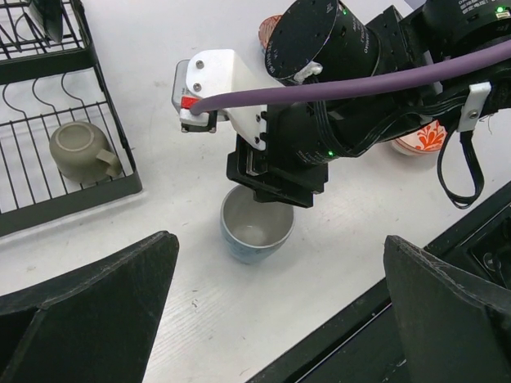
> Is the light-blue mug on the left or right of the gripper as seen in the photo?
left
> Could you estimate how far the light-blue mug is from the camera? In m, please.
approx. 0.432 m
